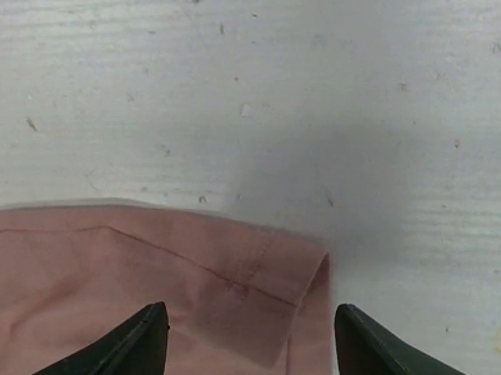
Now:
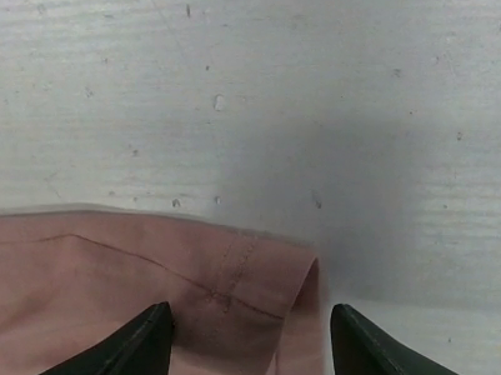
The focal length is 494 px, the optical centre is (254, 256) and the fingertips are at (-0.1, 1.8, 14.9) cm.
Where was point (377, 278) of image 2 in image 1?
[383, 270]
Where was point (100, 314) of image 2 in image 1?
[127, 299]
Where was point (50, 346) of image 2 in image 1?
[80, 328]
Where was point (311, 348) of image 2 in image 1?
[320, 335]
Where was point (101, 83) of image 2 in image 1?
[141, 90]
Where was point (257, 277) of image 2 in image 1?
[273, 268]
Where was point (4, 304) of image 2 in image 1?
[39, 288]
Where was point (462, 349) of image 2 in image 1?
[459, 339]
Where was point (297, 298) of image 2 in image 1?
[310, 287]
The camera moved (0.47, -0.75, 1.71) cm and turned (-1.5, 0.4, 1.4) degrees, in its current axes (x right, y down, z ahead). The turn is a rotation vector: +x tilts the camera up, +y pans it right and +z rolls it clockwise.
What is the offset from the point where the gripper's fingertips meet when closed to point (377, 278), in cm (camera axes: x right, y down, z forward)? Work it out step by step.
Same point in image 1: (383, 270)
Lens distortion: small
With the camera's turn undone = (383, 270) rotated by (1.5, -0.4, -1.4) degrees = (379, 254)
Parallax in y = 254 - 278 = -24 px
Pixels from centre = 254 - 256 = -2 px
Depth = (focal length · move down - pixels from centre · move ahead) / parallax = (494 · (-0.75) - (-2) · 1.71) / (-24) = (-370.5 - (-3.42)) / (-24) = -367.08 / (-24) = 15.3 cm
Right of the camera = (x - centre x) · depth / focal length = (377 - 254) · 15.3 / 494 = 3.8 cm
Down from the camera = (y - centre y) · depth / focal length = (278 - 256) · 15.3 / 494 = 0.7 cm
Offset = (right, down, depth) - fingertips = (3.8, 0.7, 15.3) - (-0.1, 1.8, 14.9) = (3.9, -1.1, 0.4) cm
Between the fingers? maybe
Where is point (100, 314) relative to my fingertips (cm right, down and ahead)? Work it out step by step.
Same point in image 1: (127, 299)
Lens distortion: small
With the camera's turn undone = (127, 299) rotated by (1.5, -0.4, -1.4) degrees = (125, 289)
Parallax in x = 125 - 100 = 25 px
Pixels from centre = 125 - 254 = -129 px
Depth = (focal length · move right - pixels from centre · move ahead) / parallax = (494 · 0.47 - (-129) · 1.71) / 25 = (232.18 - (-220.59)) / 25 = 452.77 / 25 = 18.1 cm
Right of the camera = (x - centre x) · depth / focal length = (100 - 254) · 18.1 / 494 = -5.6 cm
Down from the camera = (y - centre y) · depth / focal length = (314 - 256) · 18.1 / 494 = 2.1 cm
Offset = (right, down, depth) - fingertips = (-5.6, 2.1, 18.1) - (-0.1, 1.8, 14.9) = (-5.5, 0.3, 3.2) cm
Between the fingers? no
